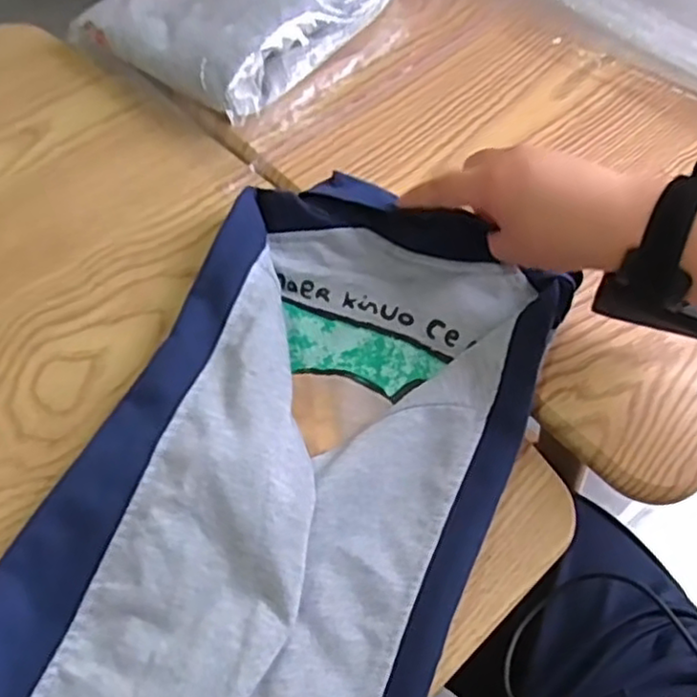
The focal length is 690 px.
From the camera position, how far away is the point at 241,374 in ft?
1.309

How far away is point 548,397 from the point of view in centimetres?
41.6

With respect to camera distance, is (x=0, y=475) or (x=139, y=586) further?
(x=0, y=475)

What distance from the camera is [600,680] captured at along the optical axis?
499 mm

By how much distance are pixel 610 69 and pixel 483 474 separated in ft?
1.204

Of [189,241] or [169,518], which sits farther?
[189,241]

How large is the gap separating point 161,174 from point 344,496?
0.937 feet

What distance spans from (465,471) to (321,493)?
0.082 metres

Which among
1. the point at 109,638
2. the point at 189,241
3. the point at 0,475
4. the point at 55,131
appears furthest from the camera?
the point at 55,131

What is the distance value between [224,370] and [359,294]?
0.334 ft

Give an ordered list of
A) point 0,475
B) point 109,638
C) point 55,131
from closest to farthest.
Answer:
point 109,638, point 0,475, point 55,131

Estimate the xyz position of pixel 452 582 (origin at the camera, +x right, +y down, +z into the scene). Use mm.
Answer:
(56, 125, 350)

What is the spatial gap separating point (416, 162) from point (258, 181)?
0.115 meters

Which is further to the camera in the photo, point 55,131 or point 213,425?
point 55,131

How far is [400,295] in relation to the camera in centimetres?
44.5

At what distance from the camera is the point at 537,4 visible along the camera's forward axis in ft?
1.991

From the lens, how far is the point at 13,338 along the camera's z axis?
0.461 meters

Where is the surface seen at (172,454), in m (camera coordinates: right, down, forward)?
(-0.091, 0.059, 0.377)

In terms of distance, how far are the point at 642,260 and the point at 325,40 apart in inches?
12.93

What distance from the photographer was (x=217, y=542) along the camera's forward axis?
0.358 metres

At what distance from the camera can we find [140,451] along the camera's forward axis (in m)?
0.383

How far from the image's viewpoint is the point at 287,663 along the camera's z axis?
0.342m

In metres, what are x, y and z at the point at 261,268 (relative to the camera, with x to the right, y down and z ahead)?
(-0.051, -0.047, 0.447)
